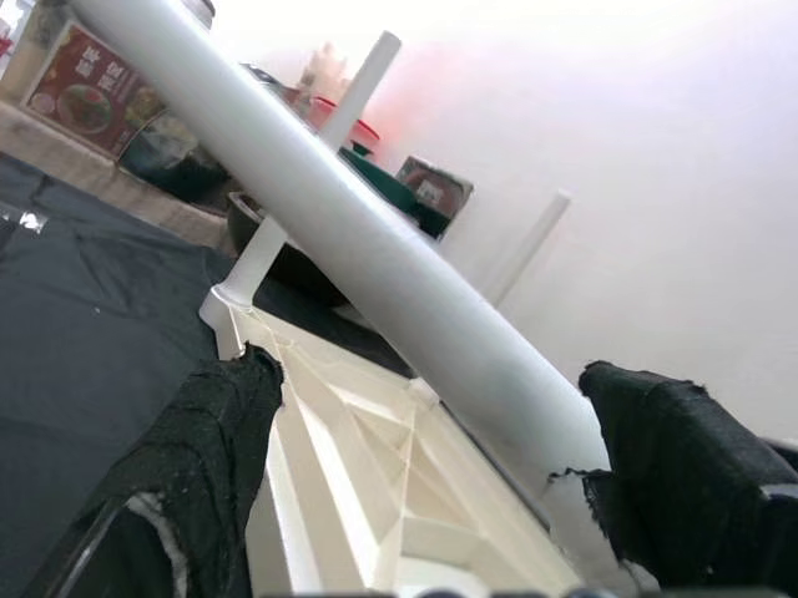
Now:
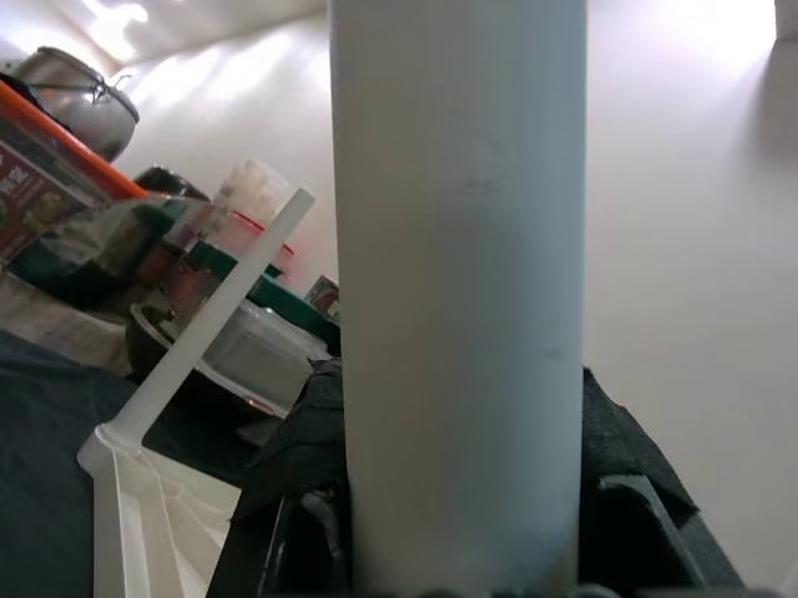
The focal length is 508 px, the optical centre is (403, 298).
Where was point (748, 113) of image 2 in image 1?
out of view
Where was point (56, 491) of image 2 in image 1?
[185, 335]
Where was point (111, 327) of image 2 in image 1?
[214, 218]
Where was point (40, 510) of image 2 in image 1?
[173, 347]
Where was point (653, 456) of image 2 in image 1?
on the gripper
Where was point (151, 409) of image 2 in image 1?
[258, 270]
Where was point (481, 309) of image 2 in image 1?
out of view
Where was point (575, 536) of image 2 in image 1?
out of view
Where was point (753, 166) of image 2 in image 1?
out of view
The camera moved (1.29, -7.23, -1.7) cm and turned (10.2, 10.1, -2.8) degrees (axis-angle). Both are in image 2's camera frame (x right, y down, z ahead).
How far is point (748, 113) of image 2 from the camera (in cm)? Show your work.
Match in image 1: out of view, so can't triangulate
Estimated depth ≈ 100.0 cm
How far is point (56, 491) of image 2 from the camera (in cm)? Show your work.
Match in image 1: (185, 335)
Lens distortion: small
With the camera's turn undone = (185, 335) rotated by (-10.2, -10.1, 2.8) degrees = (56, 422)
Shift in y = 422 − 491 = -69 px
Pixels from centre = 422 − 298 = 124 px
Depth = (focal length × move down − pixels from centre × move ahead) ÷ shift = (508 × (-7.23) − 124 × (-1.7)) ÷ (-69) = (-3672.84 − (-210.8)) ÷ (-69) = -3462.04 ÷ (-69) = 50.2 cm
